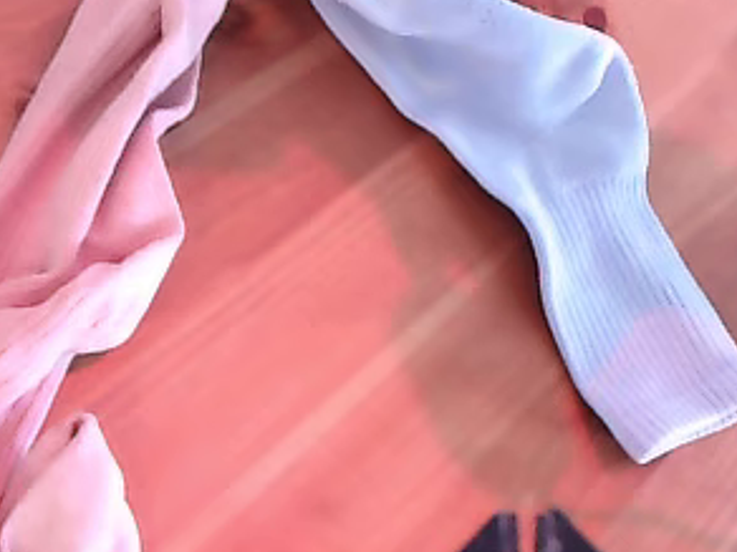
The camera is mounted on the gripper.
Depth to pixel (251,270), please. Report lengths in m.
About 0.349 m.

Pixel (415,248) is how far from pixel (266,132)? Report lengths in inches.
Just about 2.4 in.

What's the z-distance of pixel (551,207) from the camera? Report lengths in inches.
The depth is 14.6 in.

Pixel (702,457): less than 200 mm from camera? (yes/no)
No.

